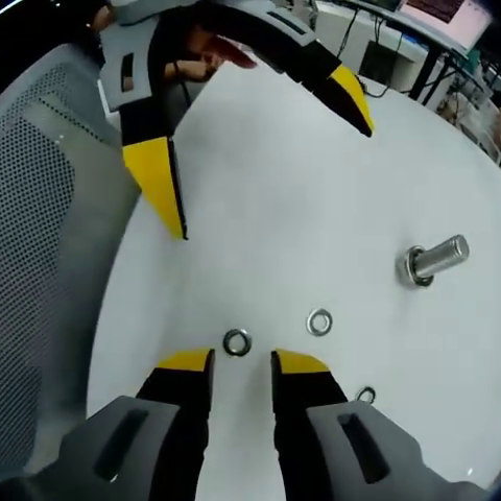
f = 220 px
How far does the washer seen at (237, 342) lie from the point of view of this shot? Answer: about 5.4 in
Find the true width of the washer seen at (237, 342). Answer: about 0.7 in
